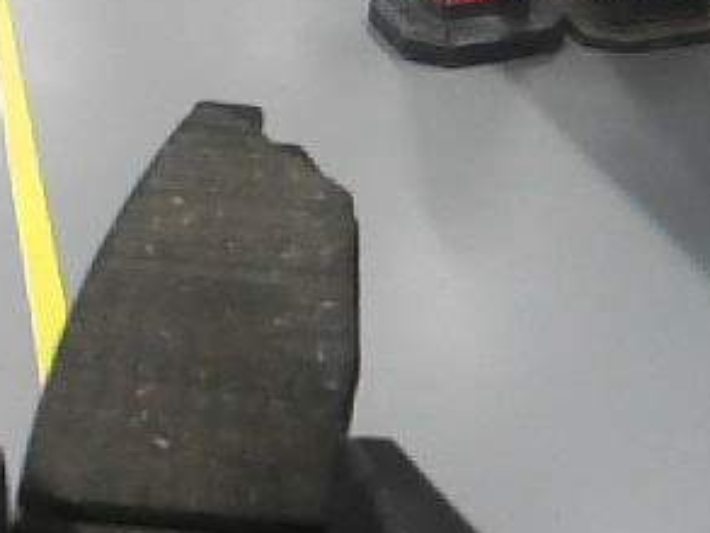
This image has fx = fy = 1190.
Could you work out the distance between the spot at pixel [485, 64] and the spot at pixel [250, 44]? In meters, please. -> Roughly 0.50 m.
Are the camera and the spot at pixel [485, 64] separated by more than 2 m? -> yes
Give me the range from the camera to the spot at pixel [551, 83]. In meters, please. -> Close to 2.48 m.
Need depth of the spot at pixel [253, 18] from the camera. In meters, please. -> Looks like 2.74 m.
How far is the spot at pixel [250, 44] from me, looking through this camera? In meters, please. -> Its depth is about 2.61 m.
